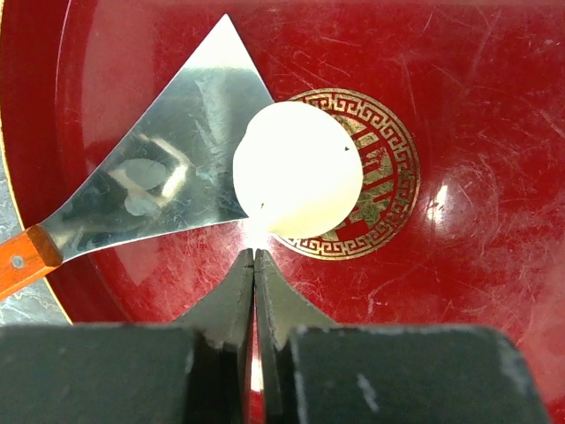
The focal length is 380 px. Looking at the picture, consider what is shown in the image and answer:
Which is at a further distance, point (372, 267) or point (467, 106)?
point (372, 267)

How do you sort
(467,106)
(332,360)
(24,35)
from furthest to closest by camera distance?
(24,35)
(467,106)
(332,360)

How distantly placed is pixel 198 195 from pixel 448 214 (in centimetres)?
10.2

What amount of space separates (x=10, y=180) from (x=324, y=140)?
5.89 inches

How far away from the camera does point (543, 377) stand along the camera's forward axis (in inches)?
6.21

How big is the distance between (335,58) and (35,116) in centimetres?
14.4

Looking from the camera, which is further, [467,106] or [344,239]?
[344,239]

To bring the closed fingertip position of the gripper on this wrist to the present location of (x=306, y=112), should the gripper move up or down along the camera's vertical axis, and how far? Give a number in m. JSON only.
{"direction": "up", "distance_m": 0.056}

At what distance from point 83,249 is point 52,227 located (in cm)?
1.8

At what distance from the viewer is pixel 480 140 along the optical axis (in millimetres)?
138

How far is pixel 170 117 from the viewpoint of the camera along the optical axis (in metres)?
0.161

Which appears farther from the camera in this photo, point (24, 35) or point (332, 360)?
point (24, 35)

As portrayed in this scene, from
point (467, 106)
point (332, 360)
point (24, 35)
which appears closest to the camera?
point (332, 360)

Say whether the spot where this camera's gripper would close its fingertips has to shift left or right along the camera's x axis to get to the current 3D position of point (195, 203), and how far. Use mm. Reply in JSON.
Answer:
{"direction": "left", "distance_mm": 28}

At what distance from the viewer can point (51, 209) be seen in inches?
7.51

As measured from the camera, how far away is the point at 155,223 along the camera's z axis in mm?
171

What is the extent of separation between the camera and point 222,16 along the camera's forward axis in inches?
5.84

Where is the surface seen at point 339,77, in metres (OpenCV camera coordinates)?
(0.021, -0.050, 0.144)

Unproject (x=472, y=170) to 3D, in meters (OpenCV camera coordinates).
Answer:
(0.068, -0.015, 0.142)

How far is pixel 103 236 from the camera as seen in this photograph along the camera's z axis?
172mm

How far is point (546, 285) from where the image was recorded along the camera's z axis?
14.7cm

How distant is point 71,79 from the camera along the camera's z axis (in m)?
0.176

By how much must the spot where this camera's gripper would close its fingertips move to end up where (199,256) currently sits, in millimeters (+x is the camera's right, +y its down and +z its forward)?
(-31, 4, 37)

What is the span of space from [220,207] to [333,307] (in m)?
0.068

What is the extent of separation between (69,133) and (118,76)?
0.142 ft

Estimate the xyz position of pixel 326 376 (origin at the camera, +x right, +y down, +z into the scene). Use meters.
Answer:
(0.004, 0.014, 0.032)

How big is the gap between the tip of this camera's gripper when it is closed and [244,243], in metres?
0.028
